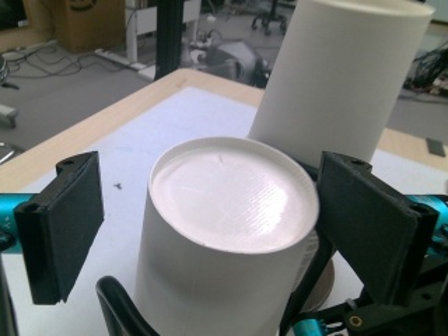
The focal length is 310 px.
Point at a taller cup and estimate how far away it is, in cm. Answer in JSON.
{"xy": [339, 77], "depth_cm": 13.2}
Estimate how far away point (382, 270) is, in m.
0.073
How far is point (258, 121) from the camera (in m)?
0.170
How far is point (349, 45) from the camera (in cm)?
12.5
